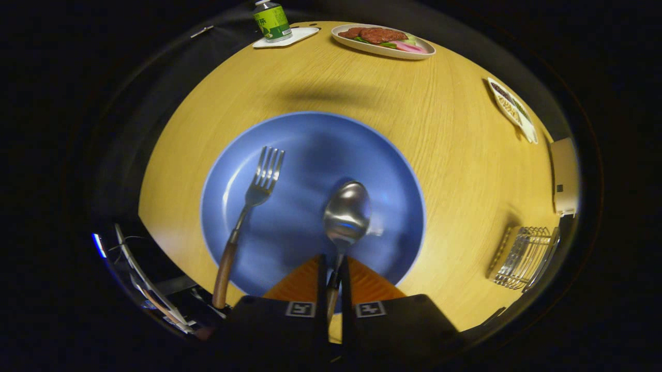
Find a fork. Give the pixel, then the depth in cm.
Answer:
[256, 191], 15.6 cm

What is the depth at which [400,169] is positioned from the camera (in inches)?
5.33

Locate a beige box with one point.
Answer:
(563, 175)

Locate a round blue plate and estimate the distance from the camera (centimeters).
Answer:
(289, 150), 15.9 centimeters

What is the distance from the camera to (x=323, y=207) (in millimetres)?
155

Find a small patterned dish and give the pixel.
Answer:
(512, 106)

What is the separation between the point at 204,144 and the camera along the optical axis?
0.18 meters

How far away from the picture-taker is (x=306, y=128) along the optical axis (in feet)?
0.50

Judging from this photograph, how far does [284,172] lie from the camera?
0.523ft

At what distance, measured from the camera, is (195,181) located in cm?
17.2

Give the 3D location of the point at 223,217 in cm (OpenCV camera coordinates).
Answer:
(-12.4, 3.2, 15.8)

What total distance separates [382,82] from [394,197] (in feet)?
0.57

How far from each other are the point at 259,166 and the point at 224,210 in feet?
0.23

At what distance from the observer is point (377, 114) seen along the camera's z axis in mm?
165

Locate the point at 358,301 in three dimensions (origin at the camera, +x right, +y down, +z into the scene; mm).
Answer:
(13, 68, 74)

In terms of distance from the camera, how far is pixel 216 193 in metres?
0.15

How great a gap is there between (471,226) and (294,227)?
19.4 cm

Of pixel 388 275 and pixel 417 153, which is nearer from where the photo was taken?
pixel 388 275

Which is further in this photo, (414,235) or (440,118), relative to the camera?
(440,118)

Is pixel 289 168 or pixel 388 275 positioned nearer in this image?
pixel 388 275

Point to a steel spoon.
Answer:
(346, 212)

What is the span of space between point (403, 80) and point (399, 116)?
0.274 ft

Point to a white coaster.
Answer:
(301, 35)
